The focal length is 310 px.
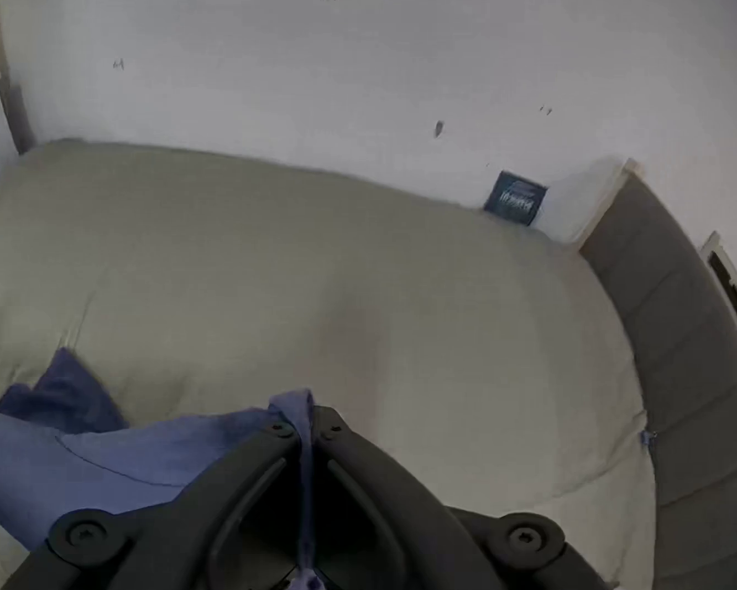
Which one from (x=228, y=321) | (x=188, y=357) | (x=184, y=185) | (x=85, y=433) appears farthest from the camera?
(x=184, y=185)

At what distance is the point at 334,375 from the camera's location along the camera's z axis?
457 mm

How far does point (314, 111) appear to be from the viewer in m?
0.73

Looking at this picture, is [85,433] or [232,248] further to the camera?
[232,248]

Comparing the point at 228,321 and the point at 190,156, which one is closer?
the point at 228,321

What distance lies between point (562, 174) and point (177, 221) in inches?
41.65

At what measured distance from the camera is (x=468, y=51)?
0.59 metres

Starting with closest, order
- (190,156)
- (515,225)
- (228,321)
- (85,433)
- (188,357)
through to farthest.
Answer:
(85,433) → (188,357) → (228,321) → (190,156) → (515,225)

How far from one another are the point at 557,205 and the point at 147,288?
1.13 metres

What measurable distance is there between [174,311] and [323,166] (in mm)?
604

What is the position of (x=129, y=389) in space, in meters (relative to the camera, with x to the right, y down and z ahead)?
(-0.329, 0.143, 0.344)

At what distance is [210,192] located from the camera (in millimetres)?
661

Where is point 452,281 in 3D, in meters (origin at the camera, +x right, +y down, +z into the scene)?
(0.178, -0.025, 0.653)

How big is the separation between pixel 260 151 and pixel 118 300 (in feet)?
1.97

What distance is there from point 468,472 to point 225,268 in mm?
526

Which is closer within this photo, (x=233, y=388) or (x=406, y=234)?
(x=233, y=388)

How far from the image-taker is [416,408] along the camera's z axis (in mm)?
457

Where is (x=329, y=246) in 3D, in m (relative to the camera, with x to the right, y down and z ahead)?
(-0.078, -0.100, 0.634)

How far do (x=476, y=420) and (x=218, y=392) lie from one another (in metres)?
0.39

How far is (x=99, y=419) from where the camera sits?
0.29 m

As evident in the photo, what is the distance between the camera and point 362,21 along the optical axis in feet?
1.79

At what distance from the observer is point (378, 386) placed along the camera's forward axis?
465 millimetres

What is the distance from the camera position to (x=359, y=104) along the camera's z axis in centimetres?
71.3
